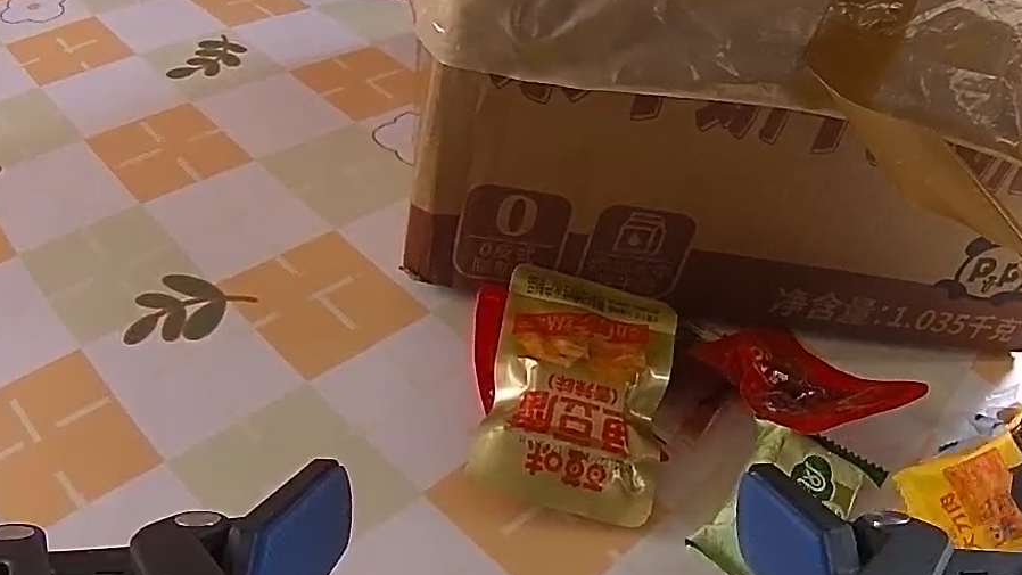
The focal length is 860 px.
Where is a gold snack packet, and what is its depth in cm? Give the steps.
Location: (567, 438)
Endpoints: (494, 377), (653, 414)
Size in the image = √((653 - 494)² + (414 - 377)²) = 163 px
Actual size ≈ 5.1 cm
Distance from the camera = focal length · actual size / size in the image = 860 · 5.1 / 163 = 26.9 cm
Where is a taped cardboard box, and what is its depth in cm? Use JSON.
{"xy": [738, 212], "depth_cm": 29.1}
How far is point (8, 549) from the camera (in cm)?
8.3
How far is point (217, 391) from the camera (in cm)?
25.8
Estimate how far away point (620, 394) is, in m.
0.262
